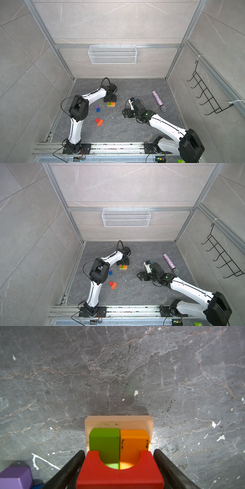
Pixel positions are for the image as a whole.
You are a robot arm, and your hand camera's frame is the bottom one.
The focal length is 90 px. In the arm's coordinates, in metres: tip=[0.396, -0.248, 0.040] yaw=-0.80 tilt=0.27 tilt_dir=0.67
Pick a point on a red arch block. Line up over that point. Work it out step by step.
Red arch block: at (119, 475)
Spot straight below the gripper: (118, 456)
Error right in the picture ≈ 0.000 m
Error up in the picture ≈ 0.007 m, after correcting for the viewing angle (in raw pixels, the point is below the landing spot)
Picture right, in the arm's axes = (cos(yaw), sin(yaw)) = (cos(-0.80), sin(-0.80)) = (0.697, -0.717)
Picture up, in the arm's axes = (-sin(yaw), cos(yaw)) = (0.717, 0.697)
Move = error right * picture right + error up * picture up = 0.000 * (0.697, -0.717) + 0.007 * (0.717, 0.697) = (0.005, 0.005) m
Goal = tip + move = (0.396, -0.248) + (0.005, 0.005) = (0.401, -0.243) m
Length of the move = sqrt(0.005^2 + 0.005^2) = 0.007 m
Already lined up (within 0.02 m)? 0.007 < 0.02, so yes
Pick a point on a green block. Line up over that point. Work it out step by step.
Green block: at (104, 440)
Spot straight below the gripper: (118, 456)
Error right in the picture ≈ -0.014 m
Error up in the picture ≈ 0.019 m
Picture right, in the arm's axes = (cos(yaw), sin(yaw)) = (cos(-0.80), sin(-0.80)) = (0.697, -0.717)
Picture up, in the arm's axes = (-sin(yaw), cos(yaw)) = (0.717, 0.697)
Move = error right * picture right + error up * picture up = -0.014 * (0.697, -0.717) + 0.019 * (0.717, 0.697) = (0.004, 0.023) m
Goal = tip + move = (0.396, -0.248) + (0.004, 0.023) = (0.400, -0.225) m
Length of the move = sqrt(0.004^2 + 0.023^2) = 0.023 m
Already lined up (within 0.02 m)? 0.023 >= 0.02, so no
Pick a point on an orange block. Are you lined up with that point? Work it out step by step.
Orange block: at (134, 440)
Spot straight below the gripper: (118, 456)
Error right in the picture ≈ 0.016 m
Error up in the picture ≈ 0.018 m
Picture right, in the arm's axes = (cos(yaw), sin(yaw)) = (cos(-0.80), sin(-0.80)) = (0.697, -0.717)
Picture up, in the arm's axes = (-sin(yaw), cos(yaw)) = (0.717, 0.697)
Move = error right * picture right + error up * picture up = 0.016 * (0.697, -0.717) + 0.018 * (0.717, 0.697) = (0.024, 0.001) m
Goal = tip + move = (0.396, -0.248) + (0.024, 0.001) = (0.420, -0.247) m
Length of the move = sqrt(0.024^2 + 0.001^2) = 0.024 m
Lined up (within 0.02 m)? 0.024 >= 0.02, so no
